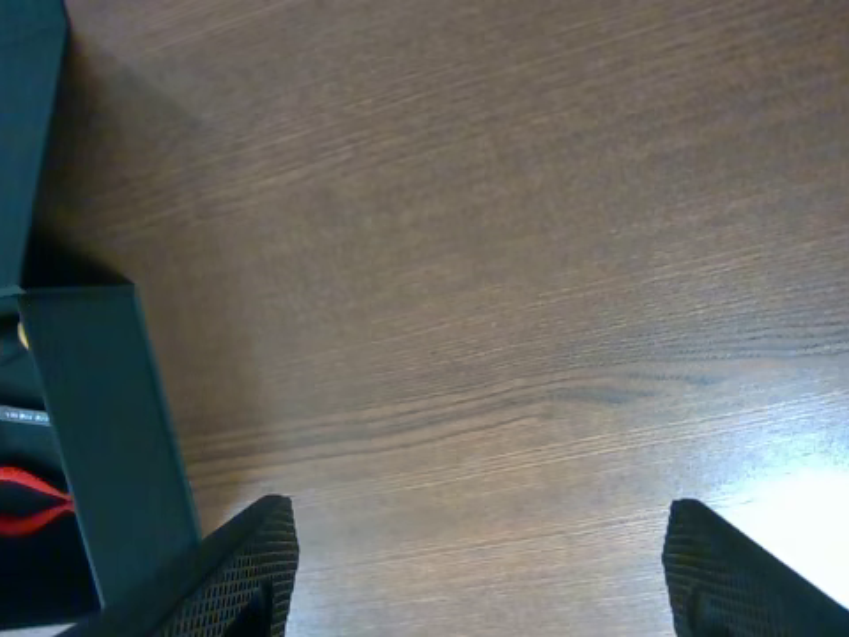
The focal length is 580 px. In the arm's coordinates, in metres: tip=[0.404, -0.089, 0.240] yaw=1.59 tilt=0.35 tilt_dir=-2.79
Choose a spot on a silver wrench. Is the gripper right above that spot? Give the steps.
Silver wrench: pixel (18, 416)
Going straight down, the gripper lands at: (532, 333)
Offset right in the picture ≈ -0.342 m
Offset up in the picture ≈ -0.061 m
Picture right, in the arm's axes = (cos(yaw), sin(yaw)) = (cos(1.59), sin(1.59)) = (-0.019, 1.000)
Picture up, in the arm's axes = (-sin(yaw), cos(yaw)) = (-1.000, -0.019)
Move = offset right × picture right + offset up × picture up = -0.342 × (-0.019, 1.000) + (-0.061) × (-1.000, -0.019) = (0.067, -0.341) m
Target = tip + move = (0.404, -0.089) + (0.067, -0.341) = (0.471, -0.430) m
Length of the move = √(0.067² + (-0.341)²) = 0.348 m
Lined up (within 0.02 m)? 0.348 ≥ 0.02, so no
